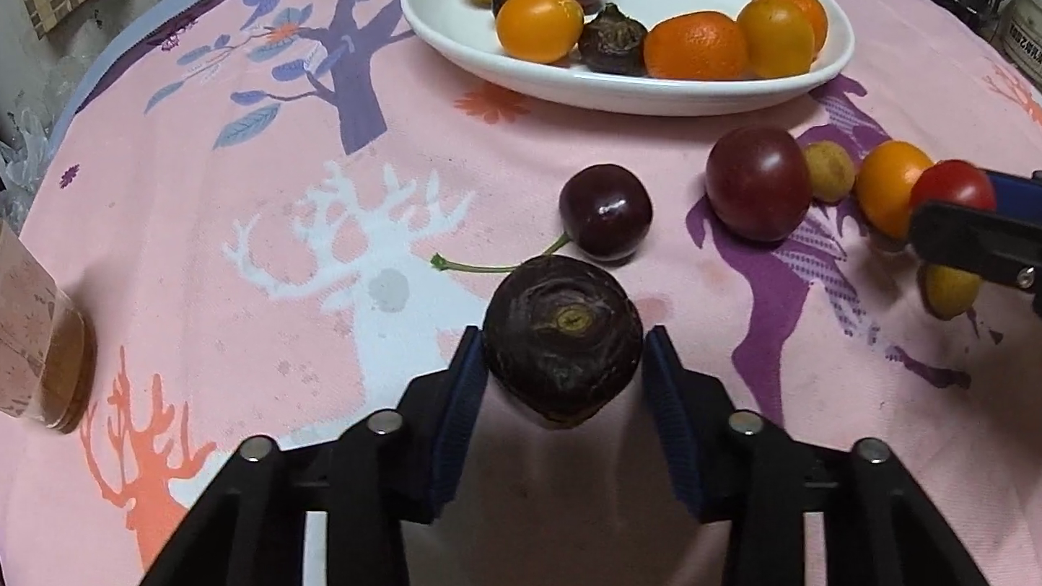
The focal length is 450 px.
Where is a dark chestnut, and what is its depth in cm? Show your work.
Position in the image: (563, 336)
Endpoints: (505, 280), (619, 393)
Size in the image = √((619 - 505)² + (393 - 280)²) = 161 px
True size ≈ 4.2 cm
Depth = focal length × true size / size in the image = 450 × 4.2 / 161 = 11.7 cm
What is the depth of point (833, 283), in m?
0.137
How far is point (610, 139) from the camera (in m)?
0.173
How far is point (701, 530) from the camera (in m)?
0.093
